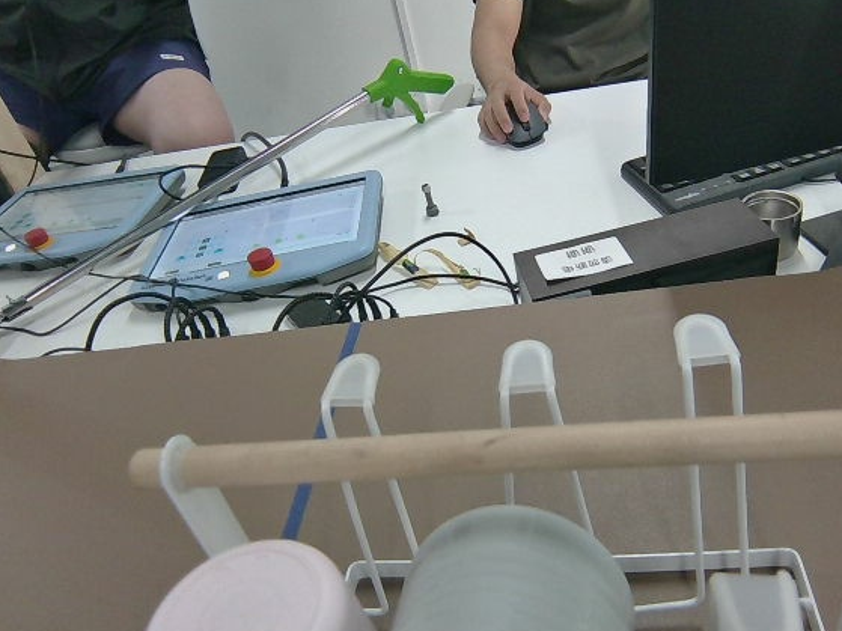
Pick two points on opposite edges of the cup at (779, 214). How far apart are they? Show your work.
Actual span ≈ 6.5 cm
Edges: (766, 191), (798, 245)
Span in pixels = √((798 − 766)² + (245 − 191)²) = 63 px
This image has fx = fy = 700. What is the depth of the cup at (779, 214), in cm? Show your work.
Depth = focal length × actual span / span in pixels = 700 × 6.5 / 63 = 72.2 cm
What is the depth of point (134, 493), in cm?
46.0
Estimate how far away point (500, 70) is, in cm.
113.3
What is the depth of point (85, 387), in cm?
56.0
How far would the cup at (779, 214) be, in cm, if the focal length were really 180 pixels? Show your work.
Depth = focal length × actual span / span in pixels = 180 × 6.5 / 63 = 18.6 cm
